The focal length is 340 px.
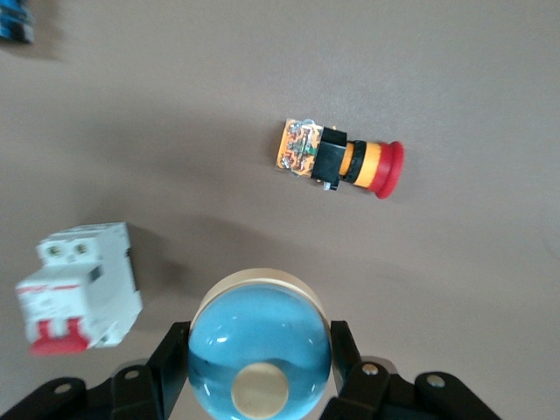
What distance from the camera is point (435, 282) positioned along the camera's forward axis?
0.854 feet

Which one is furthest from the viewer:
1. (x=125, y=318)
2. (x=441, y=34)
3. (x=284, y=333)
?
(x=125, y=318)

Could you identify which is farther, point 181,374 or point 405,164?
point 405,164

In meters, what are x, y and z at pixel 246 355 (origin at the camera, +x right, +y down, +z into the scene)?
(-0.013, 0.051, 0.119)

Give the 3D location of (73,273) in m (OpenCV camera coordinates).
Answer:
(-0.124, 0.037, 0.199)

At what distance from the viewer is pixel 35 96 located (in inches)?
8.91

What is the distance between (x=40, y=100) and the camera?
0.744ft

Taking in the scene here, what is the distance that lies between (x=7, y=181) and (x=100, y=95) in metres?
0.094

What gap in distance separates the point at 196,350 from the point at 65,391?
4.2 cm

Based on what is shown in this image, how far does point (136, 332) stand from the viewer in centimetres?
27.1

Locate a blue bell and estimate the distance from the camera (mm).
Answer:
(260,350), 120 mm

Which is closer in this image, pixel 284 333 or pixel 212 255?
pixel 284 333

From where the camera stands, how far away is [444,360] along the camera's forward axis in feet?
0.910

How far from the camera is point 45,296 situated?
0.632ft

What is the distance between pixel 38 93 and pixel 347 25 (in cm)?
21.1

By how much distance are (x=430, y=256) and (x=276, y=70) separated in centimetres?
17.5

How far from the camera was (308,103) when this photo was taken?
0.228 m

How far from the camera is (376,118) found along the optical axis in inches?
9.08
